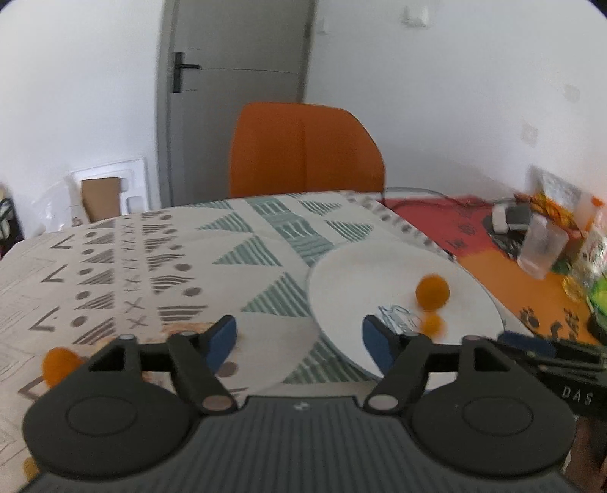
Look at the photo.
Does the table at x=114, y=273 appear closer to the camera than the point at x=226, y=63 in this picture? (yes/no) Yes.
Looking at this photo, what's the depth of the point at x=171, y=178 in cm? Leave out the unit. 145.8
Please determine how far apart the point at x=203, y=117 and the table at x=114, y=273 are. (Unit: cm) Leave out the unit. 137.3
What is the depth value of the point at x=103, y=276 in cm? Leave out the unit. 26.9
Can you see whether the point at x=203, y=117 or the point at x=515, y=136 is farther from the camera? point at x=203, y=117
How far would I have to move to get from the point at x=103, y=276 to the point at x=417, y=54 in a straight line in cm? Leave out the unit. 116.1
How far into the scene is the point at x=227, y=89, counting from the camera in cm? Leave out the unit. 133.9
